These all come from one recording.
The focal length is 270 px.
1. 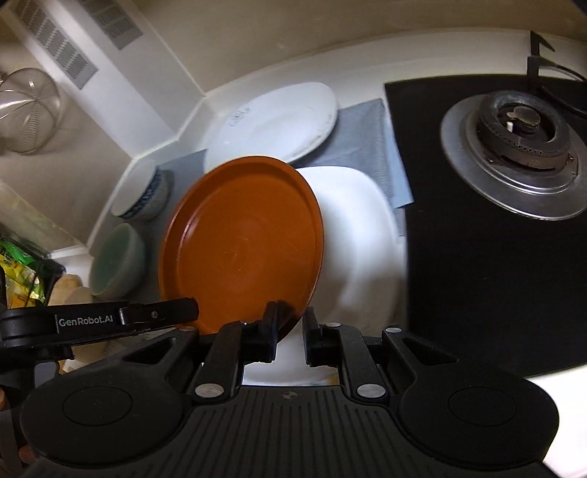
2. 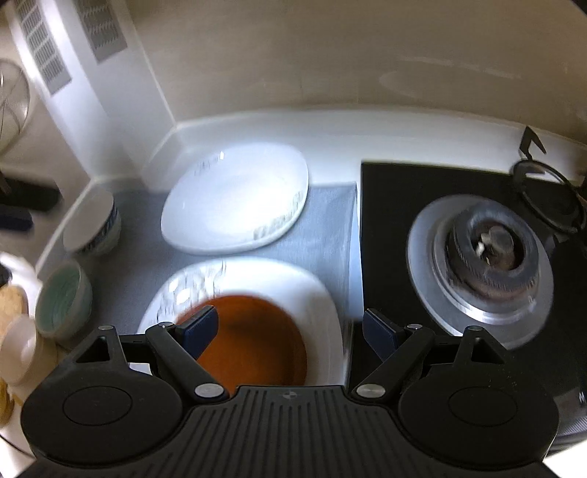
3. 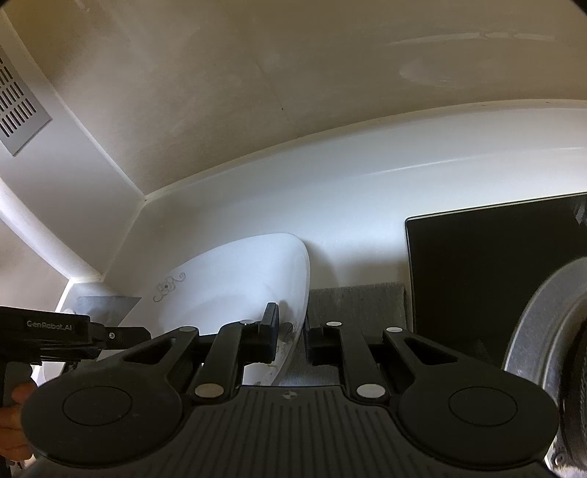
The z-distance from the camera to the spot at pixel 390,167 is 26.3 centimeters.
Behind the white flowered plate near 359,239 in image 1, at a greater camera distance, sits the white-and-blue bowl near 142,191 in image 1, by 14.4 centimeters.
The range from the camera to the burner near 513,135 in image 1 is 17.8 centimeters.
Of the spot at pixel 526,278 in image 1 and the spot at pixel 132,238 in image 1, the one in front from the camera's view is the spot at pixel 526,278 in image 1.
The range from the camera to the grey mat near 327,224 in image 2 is 31.9 centimeters.
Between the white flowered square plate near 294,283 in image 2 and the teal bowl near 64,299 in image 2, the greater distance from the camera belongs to the teal bowl.
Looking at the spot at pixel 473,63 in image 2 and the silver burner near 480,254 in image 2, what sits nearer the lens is the silver burner near 480,254 in image 2.
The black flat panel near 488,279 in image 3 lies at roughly 15.7 centimeters from the camera.
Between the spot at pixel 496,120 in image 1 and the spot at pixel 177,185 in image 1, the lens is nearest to the spot at pixel 496,120 in image 1.
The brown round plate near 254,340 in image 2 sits 24.7 centimeters from the camera.
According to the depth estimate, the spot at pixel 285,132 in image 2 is 45.8 centimeters from the camera.
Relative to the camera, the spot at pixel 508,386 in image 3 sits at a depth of 4.7 centimeters.
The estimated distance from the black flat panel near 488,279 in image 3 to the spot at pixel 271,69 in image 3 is 24.9 centimeters.
